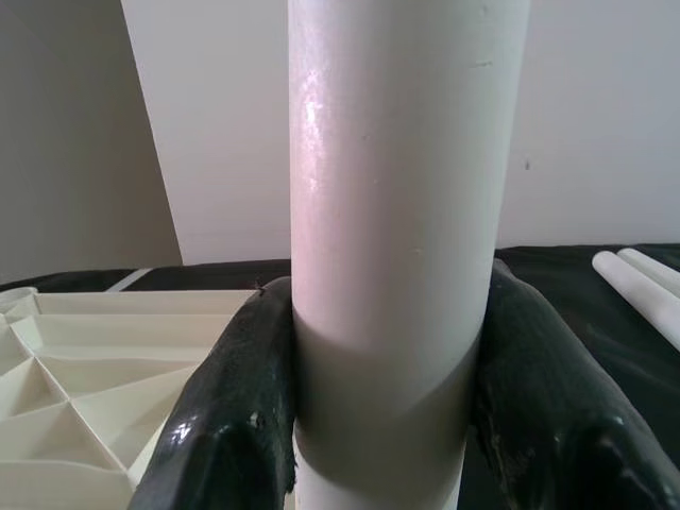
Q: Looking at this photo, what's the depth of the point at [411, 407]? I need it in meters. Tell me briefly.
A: Approximately 0.068 meters.
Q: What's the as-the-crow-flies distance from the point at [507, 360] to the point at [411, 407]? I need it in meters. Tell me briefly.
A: About 0.016 meters.
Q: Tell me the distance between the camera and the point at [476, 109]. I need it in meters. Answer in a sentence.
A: I'd say 0.059 meters.
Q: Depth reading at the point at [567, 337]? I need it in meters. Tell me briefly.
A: 0.063 meters or so.
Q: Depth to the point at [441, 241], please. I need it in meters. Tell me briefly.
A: Approximately 0.061 meters.
